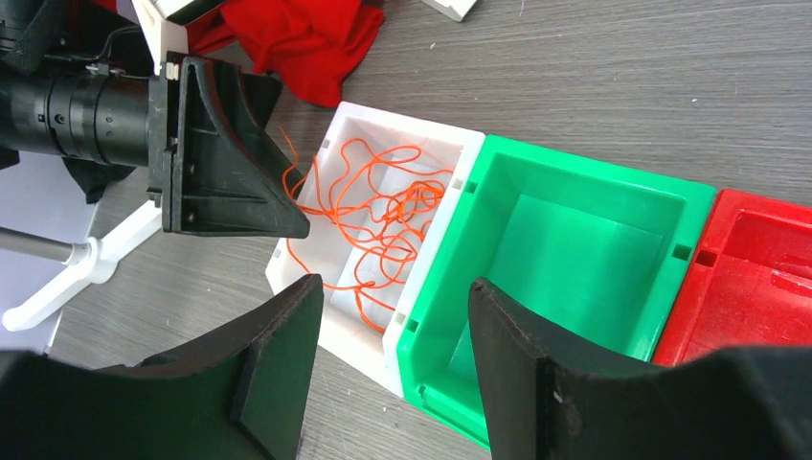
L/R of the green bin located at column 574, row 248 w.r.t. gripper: right
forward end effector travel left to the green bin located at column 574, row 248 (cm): 9.4
